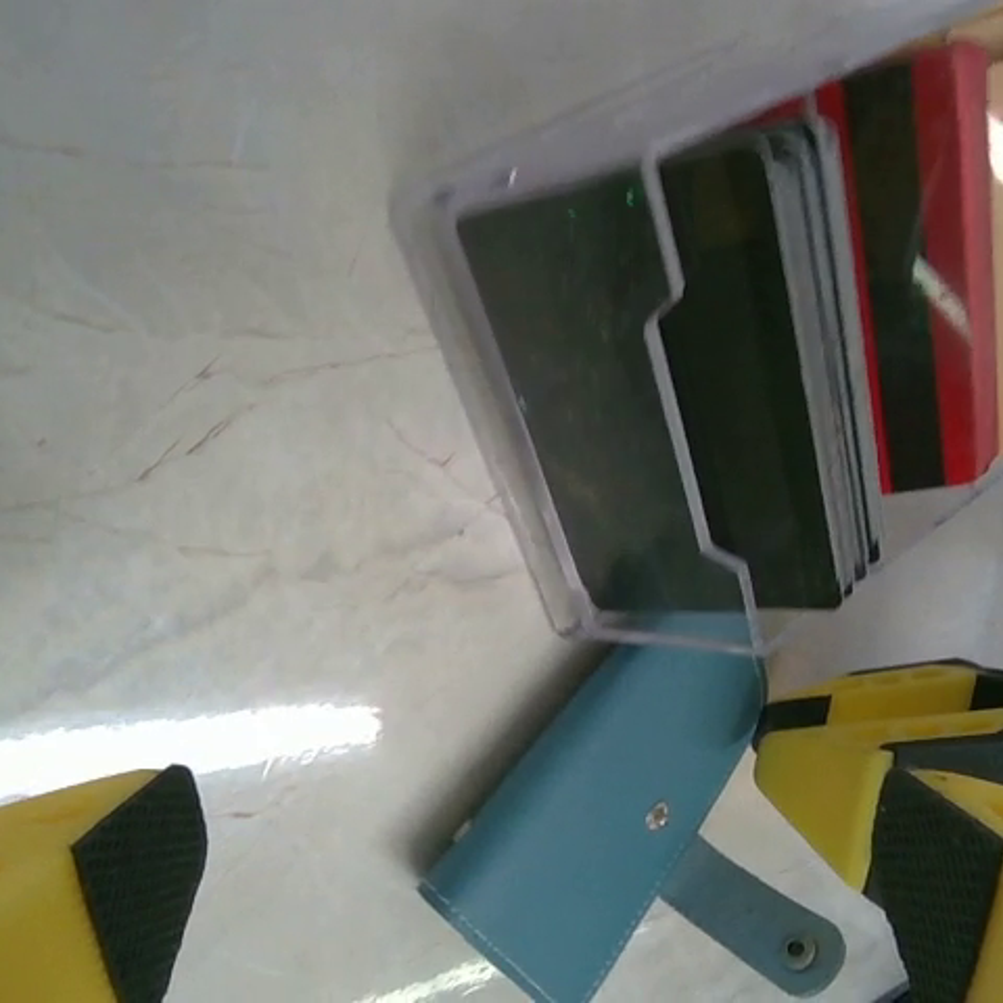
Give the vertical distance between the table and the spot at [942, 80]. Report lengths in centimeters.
5.8 centimeters.

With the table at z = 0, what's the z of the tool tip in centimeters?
7.5 centimeters.

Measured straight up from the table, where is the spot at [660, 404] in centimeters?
3.5 centimeters.

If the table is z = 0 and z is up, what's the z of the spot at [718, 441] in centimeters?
4.2 centimeters.

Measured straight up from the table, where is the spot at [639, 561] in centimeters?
2.3 centimeters.

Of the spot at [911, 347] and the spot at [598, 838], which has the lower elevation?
The spot at [598, 838].

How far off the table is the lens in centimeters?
13.6 centimeters.

